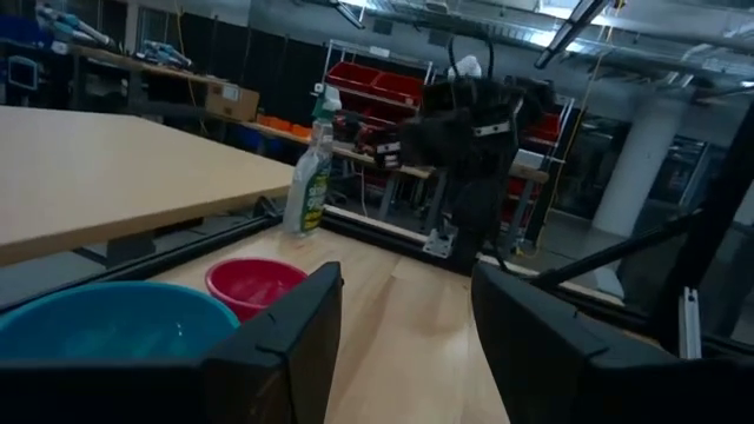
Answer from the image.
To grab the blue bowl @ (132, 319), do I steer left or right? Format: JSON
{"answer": "left"}
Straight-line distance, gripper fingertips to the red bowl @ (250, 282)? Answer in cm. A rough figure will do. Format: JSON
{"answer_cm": 38}
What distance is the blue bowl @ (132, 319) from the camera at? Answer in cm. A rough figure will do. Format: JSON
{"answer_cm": 32}
